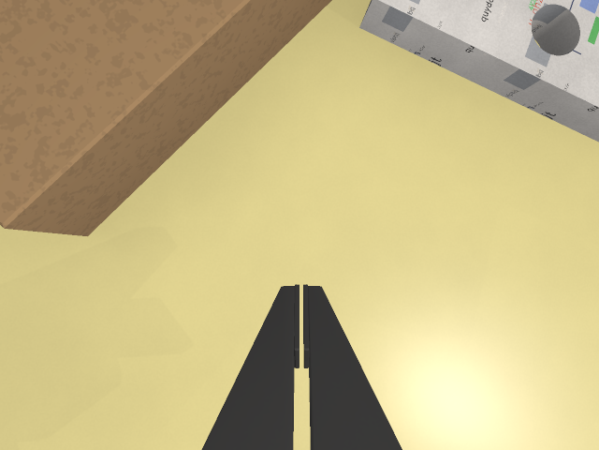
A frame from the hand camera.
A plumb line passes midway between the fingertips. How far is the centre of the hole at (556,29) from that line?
139 mm.
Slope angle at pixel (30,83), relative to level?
0 deg.
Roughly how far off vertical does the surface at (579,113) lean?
0 deg.
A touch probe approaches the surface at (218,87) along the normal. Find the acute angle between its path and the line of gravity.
90 deg.
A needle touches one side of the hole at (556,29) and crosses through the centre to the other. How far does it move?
20 mm.
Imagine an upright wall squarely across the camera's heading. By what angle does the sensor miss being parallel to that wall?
82 deg.
